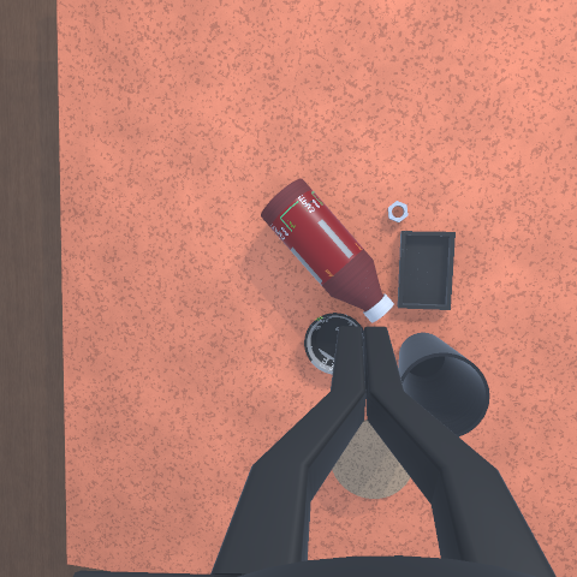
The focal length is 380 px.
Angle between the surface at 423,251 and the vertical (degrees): 90°
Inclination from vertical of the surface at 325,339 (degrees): 90°
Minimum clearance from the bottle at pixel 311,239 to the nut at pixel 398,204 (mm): 42 millimeters
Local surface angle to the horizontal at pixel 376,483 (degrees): 0°
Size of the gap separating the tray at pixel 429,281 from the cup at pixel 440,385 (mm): 27 millimeters
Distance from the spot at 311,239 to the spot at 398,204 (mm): 102 millimeters
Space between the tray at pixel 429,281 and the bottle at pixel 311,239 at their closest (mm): 11 millimeters
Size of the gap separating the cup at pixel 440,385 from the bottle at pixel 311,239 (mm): 39 millimeters
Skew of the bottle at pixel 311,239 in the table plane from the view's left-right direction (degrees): 48°
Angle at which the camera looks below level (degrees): 76°
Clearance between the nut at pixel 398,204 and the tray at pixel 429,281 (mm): 9 millimeters
